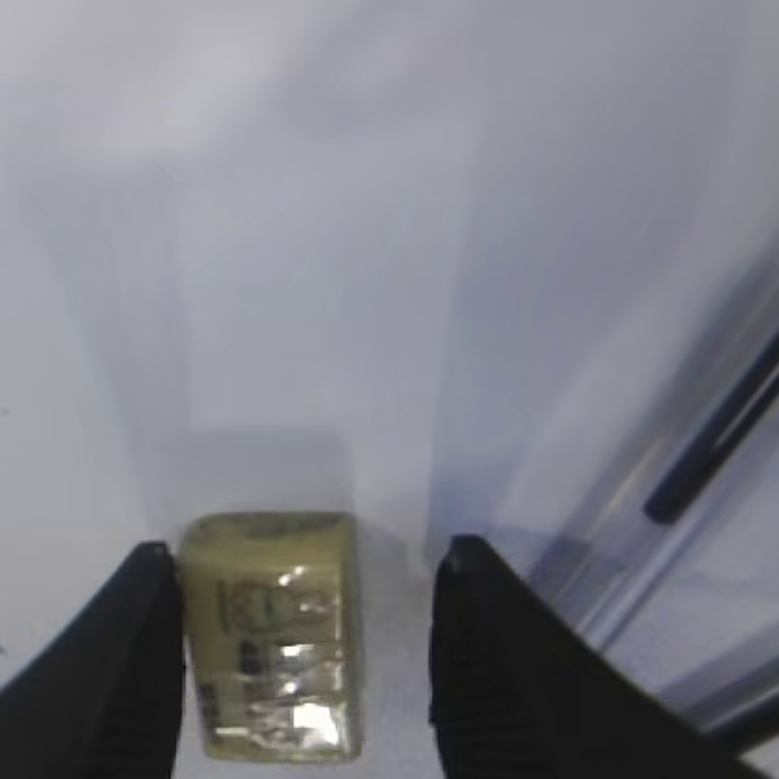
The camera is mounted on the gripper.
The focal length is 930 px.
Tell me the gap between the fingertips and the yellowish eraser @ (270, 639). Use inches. ~0.4 inches.
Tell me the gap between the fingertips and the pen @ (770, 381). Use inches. ~2.4 inches.
